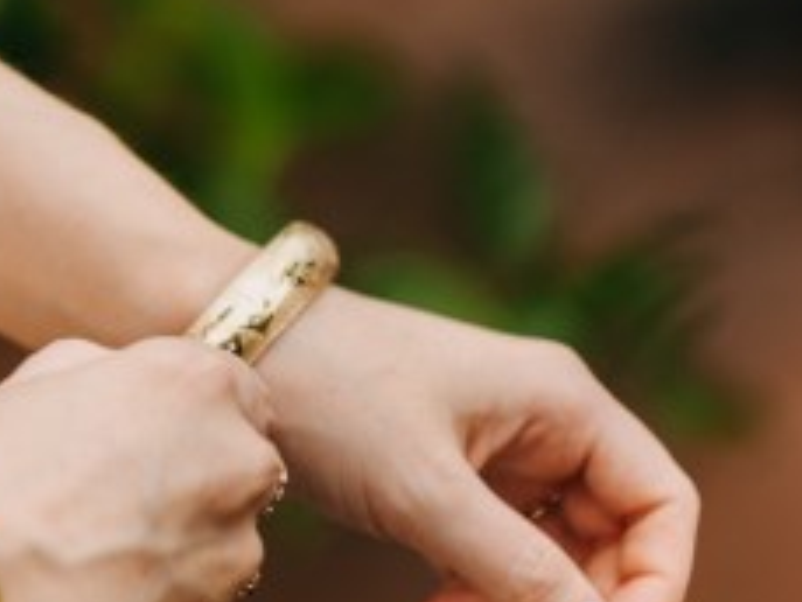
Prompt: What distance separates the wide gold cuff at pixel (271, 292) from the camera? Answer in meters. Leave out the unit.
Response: 0.84

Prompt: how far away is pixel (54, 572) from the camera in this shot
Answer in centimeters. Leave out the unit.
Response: 72

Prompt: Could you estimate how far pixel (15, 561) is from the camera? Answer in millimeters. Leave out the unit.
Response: 716

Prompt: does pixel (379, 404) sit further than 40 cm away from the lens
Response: Yes

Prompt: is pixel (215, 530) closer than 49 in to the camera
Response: Yes

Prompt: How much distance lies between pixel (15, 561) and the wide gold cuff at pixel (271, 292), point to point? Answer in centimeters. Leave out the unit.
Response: 14

